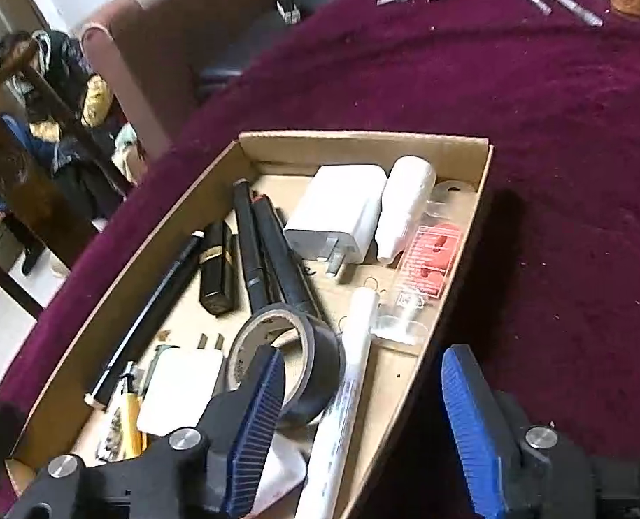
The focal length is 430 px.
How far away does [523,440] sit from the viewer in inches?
2.91

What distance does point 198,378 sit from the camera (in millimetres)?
199

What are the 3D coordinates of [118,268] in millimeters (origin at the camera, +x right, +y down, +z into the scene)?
(-169, 9, 332)

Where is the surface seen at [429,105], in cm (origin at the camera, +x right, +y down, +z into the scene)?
(8.5, -12.2, 31.7)

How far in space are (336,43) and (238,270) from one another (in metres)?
0.337

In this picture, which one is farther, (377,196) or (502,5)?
(502,5)

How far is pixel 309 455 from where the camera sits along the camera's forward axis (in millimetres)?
177

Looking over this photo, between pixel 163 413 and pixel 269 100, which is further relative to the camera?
pixel 269 100

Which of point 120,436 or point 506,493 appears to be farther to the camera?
point 120,436

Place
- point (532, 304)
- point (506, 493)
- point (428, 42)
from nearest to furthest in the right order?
point (506, 493) → point (532, 304) → point (428, 42)

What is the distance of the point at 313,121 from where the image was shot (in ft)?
1.191

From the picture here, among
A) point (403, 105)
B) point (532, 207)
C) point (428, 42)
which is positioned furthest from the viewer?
point (428, 42)

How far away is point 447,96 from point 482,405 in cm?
29.0

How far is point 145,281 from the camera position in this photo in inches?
10.85

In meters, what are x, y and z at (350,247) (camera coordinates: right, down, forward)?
(0.016, -0.006, 0.227)

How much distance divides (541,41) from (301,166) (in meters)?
0.257

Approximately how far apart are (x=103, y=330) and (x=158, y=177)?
20.2cm

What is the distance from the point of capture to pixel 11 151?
2.288ft

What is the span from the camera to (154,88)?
1.220 meters

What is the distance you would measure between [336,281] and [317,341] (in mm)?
62

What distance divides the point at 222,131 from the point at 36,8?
3.158m

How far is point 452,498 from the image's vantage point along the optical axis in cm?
14.5

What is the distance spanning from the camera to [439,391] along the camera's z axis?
0.176 m
